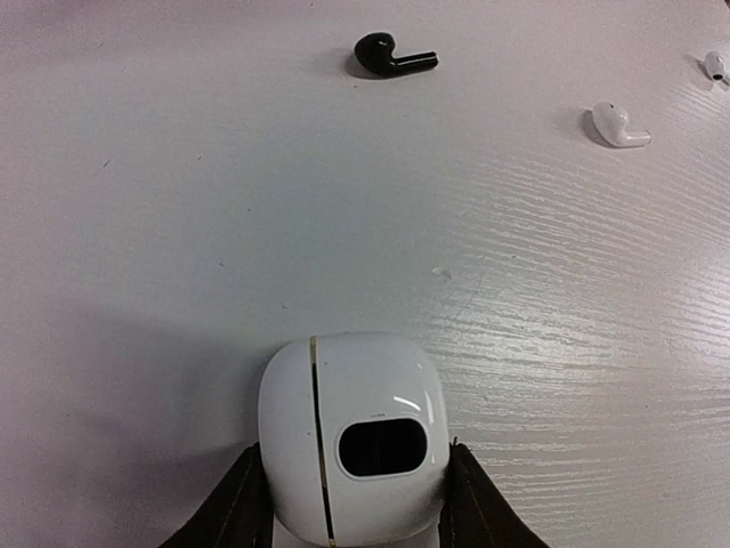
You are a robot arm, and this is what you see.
Question: Work out whether pixel (462, 38) or the case at (351, 440) is the more distant one.
Answer: pixel (462, 38)

Question: Less than 17 cm from the camera: is that where pixel (407, 400) is?
Answer: yes

Question: Figure out the depth difference between pixel (91, 65) and the closer pixel (240, 501)
Give it in cm.
Answer: 6.9 cm

Question: what depth is pixel (365, 464) at
Give it in cm.
Answer: 7.7 cm

